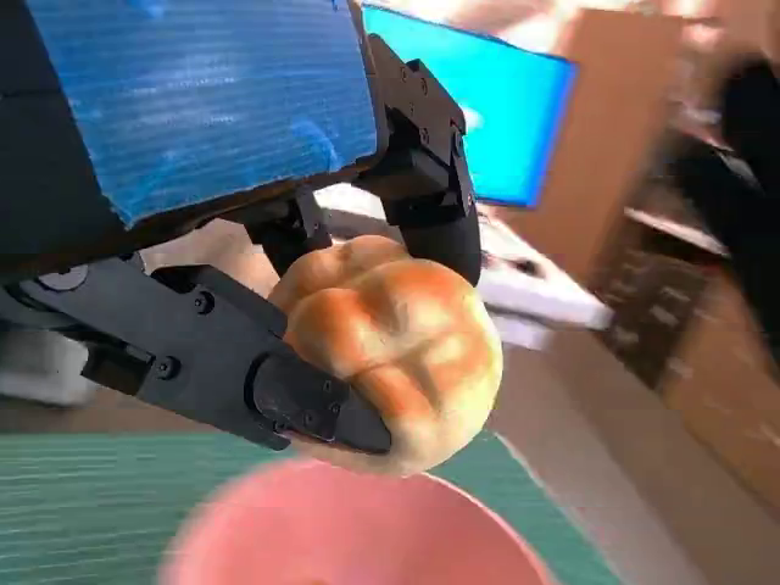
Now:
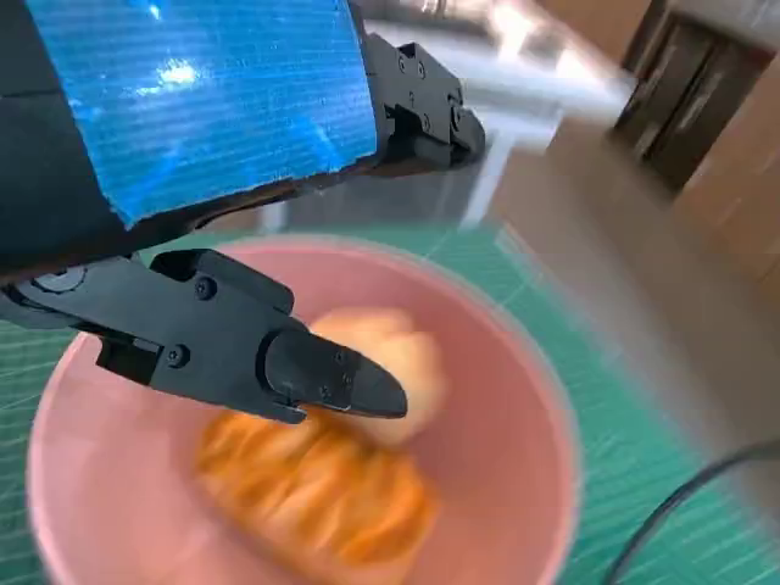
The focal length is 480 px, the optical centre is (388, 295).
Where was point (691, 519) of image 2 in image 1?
out of view
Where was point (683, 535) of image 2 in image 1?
out of view
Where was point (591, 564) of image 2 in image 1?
out of view
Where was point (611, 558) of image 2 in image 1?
out of view
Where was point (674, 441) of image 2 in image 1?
out of view
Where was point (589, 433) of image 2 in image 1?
out of view
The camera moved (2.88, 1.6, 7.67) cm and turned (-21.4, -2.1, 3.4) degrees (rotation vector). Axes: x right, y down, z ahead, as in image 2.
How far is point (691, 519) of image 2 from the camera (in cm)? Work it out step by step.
Match in image 1: out of view, so can't triangulate
Estimated depth ≈ 27.3 cm
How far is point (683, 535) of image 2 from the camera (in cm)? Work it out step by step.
Match in image 1: out of view, so can't triangulate
Estimated depth ≈ 26.5 cm
